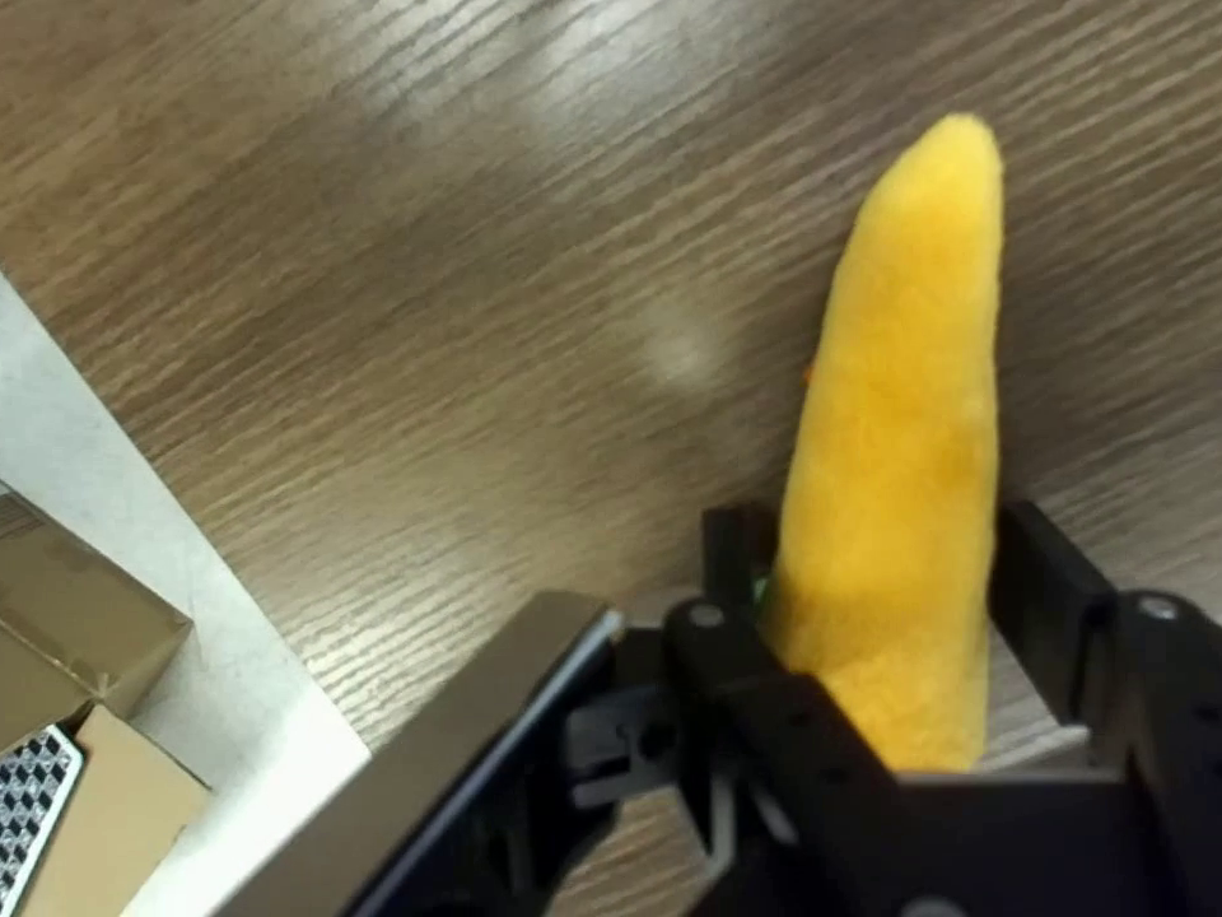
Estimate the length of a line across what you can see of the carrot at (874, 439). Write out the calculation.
Real size ≈ 3.3 cm
Endpoints: (797, 436), (1000, 446)
Apparent size = √((1000 - 797)² + (446 - 436)²) = 203 px
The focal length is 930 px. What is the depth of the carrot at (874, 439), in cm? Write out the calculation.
Distance from the camera = focal length × real size / apparent size = 930 × 3.3 / 203 = 15.1 cm
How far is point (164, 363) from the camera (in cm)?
18.5
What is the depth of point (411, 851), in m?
0.08
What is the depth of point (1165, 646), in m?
0.12
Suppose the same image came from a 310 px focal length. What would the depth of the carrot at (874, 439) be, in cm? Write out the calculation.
Distance from the camera = focal length × real size / apparent size = 310 × 3.3 / 203 = 5.0 cm
